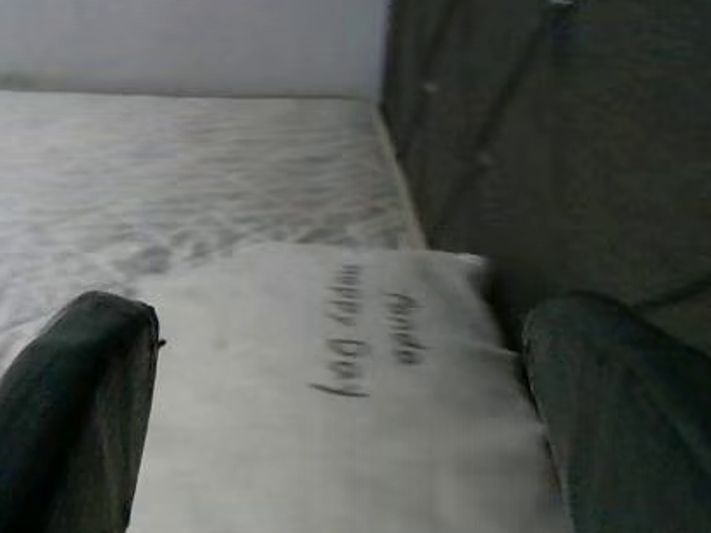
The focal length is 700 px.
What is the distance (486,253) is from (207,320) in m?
0.278

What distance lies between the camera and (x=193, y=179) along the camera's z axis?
101.7 cm

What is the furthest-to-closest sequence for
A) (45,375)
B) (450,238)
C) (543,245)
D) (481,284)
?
(450,238) → (481,284) → (543,245) → (45,375)

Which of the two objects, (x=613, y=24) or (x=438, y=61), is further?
(x=438, y=61)

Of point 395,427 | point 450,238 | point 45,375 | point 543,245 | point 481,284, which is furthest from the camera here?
point 450,238

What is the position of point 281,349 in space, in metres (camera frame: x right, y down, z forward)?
(-0.048, 0.054, 0.448)

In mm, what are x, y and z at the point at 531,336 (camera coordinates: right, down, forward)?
(27, 11, 111)

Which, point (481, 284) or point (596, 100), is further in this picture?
point (481, 284)

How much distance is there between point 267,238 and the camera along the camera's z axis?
2.914 feet

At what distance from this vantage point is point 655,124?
0.388 m

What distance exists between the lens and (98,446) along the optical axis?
73mm

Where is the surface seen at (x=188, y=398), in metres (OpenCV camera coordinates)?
(-0.103, 0.081, 0.423)

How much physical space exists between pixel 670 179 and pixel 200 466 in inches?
11.27

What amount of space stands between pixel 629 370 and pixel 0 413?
6.7cm

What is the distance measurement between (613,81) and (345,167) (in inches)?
26.47

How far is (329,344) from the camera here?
452mm

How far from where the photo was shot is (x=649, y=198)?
15.30 inches

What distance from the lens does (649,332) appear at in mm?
87

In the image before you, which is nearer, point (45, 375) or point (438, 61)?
point (45, 375)

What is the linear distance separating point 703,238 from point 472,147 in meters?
0.383

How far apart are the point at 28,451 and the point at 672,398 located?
6.4cm

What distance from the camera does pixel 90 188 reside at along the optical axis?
97.3 cm

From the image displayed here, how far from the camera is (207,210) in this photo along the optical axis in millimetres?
938
